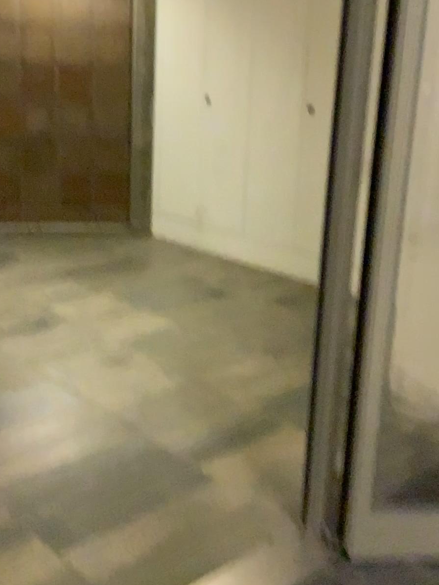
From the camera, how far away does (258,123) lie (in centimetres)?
477

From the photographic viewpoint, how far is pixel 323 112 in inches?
171

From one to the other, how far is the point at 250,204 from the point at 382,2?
10.3ft

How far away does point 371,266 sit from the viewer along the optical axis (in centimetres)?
198

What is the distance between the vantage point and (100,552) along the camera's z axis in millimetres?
2140

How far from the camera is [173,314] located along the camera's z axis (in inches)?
158

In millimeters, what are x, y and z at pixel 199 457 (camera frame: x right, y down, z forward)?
(-69, 550, 2656)

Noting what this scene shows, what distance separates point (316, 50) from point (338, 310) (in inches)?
105

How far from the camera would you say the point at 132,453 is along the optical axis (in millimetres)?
2650

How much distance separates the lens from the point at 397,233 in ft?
6.42

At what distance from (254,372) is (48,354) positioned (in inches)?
35.4

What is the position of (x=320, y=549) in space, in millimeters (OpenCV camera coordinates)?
(275, 703, 2220)

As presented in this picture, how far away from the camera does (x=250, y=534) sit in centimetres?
226

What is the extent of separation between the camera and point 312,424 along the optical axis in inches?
87.4

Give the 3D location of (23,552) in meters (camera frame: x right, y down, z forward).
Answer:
(-0.52, 0.69, 2.11)
